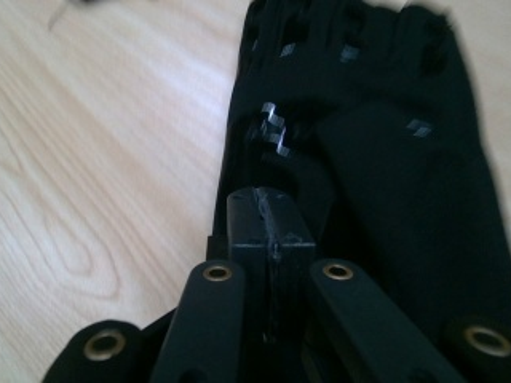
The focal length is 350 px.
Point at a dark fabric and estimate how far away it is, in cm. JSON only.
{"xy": [356, 67], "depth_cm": 13.8}
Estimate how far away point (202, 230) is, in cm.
12.9
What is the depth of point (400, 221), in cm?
10.0
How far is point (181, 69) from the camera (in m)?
0.16
